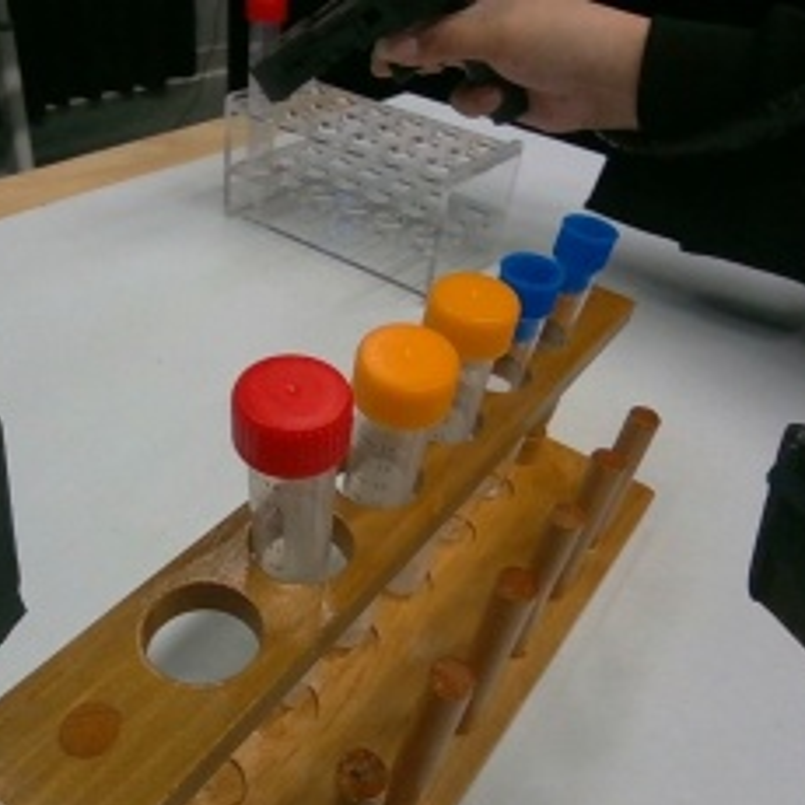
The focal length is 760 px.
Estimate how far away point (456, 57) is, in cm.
39.7
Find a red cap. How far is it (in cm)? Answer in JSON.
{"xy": [292, 393], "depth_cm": 12.6}
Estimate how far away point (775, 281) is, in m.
0.474
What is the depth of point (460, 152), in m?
0.411
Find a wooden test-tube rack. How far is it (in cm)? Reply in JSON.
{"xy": [113, 750], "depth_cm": 12.4}
